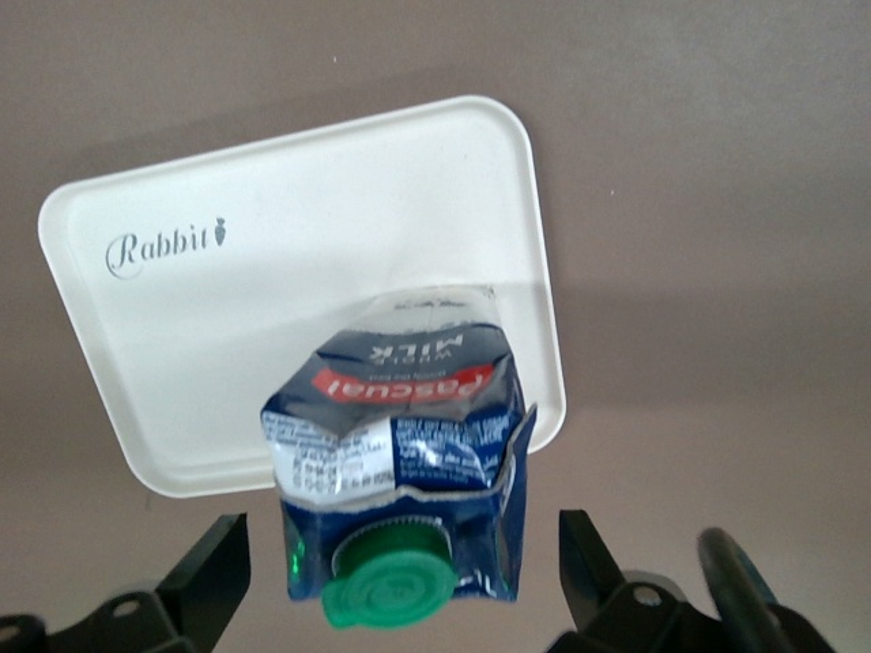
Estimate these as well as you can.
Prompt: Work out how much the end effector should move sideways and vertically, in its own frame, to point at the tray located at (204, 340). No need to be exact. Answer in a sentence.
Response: In the gripper's frame, pointing the fingers straight at the tray located at (204, 340) calls for a shift of 14cm to the left and 3cm up.

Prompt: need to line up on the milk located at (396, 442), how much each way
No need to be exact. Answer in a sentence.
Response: Lining up the fingers on the milk located at (396, 442) means moving them 0cm to the left and 3cm up.

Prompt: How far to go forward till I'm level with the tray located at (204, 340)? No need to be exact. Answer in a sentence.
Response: Depth-wise, along the approach, the tray located at (204, 340) lies in front of the fingers by 19cm.

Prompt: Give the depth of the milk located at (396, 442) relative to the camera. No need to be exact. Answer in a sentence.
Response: The milk located at (396, 442) is at a depth of 13cm.

